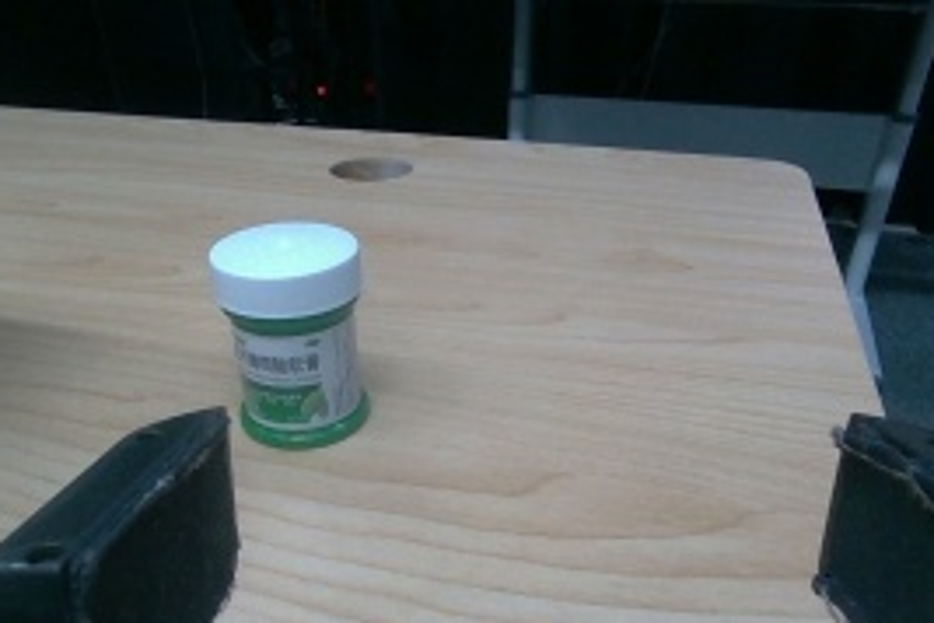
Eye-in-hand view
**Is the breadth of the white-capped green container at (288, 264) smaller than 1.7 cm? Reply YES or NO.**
NO.

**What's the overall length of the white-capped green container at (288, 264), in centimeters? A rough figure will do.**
close to 6 cm

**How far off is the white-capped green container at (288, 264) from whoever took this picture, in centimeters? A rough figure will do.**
19 cm or so.

